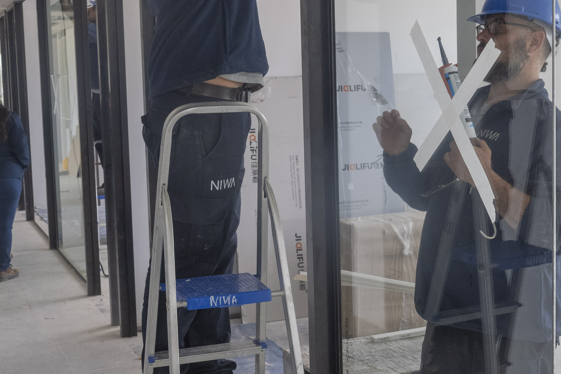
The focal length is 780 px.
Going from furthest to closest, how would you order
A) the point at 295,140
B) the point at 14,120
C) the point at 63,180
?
the point at 63,180
the point at 14,120
the point at 295,140

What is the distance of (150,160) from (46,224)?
4.70 m

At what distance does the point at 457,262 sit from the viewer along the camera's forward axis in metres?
1.88

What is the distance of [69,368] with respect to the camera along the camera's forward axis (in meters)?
4.41

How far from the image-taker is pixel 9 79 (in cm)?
997

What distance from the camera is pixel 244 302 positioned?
76.7 inches

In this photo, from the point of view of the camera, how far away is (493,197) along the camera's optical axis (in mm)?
1711

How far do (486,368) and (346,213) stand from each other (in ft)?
2.41

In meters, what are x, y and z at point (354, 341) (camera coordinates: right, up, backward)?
(0.23, -0.48, -2.43)

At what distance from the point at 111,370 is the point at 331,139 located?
2495 millimetres

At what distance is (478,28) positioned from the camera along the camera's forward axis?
1715 mm

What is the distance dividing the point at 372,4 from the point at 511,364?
1.03m

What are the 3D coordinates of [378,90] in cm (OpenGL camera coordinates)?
(27, 27, -217)

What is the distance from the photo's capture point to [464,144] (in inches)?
70.0

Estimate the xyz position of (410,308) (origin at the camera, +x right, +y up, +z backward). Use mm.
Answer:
(353, -331, -2139)

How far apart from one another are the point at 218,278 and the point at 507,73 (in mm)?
937

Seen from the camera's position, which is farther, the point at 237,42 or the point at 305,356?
the point at 305,356

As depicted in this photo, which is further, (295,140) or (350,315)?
(295,140)

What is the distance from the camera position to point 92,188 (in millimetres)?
5777

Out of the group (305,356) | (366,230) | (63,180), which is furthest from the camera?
(63,180)

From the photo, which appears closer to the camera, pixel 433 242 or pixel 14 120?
pixel 433 242

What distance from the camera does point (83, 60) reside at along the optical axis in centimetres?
574

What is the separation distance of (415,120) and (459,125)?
220 millimetres
